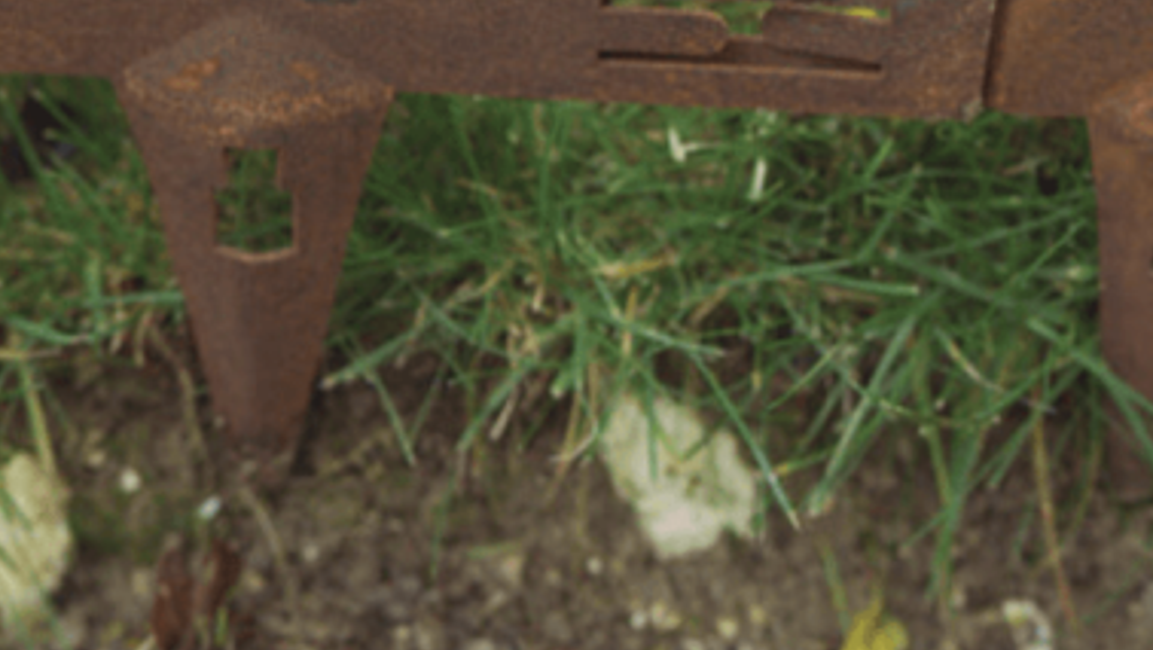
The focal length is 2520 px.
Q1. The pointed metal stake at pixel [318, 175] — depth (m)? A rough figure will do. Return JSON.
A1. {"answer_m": 0.39}

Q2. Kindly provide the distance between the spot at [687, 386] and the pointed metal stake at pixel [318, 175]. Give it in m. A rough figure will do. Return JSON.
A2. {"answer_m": 0.08}

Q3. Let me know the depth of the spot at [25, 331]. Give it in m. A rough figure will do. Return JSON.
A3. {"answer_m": 0.43}

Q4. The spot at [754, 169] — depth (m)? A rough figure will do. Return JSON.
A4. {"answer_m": 0.44}

